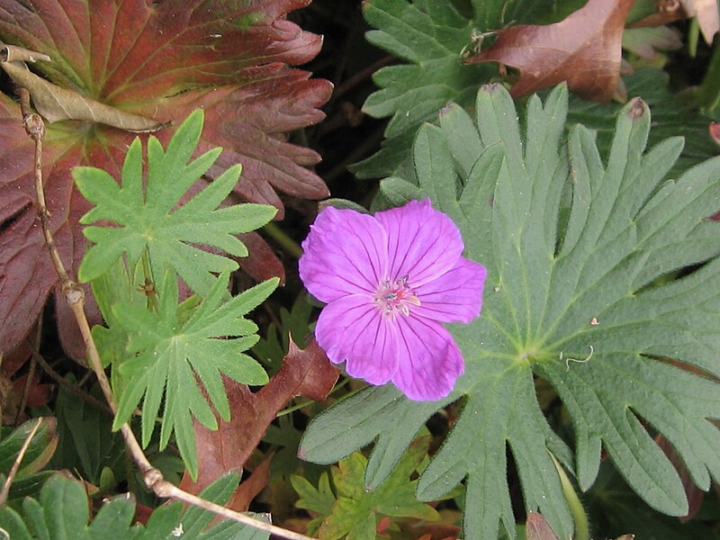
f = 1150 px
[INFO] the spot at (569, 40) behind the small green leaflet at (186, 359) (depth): 5.8cm
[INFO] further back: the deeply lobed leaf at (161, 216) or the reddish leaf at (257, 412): The reddish leaf
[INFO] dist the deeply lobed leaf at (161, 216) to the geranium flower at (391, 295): 4.5cm
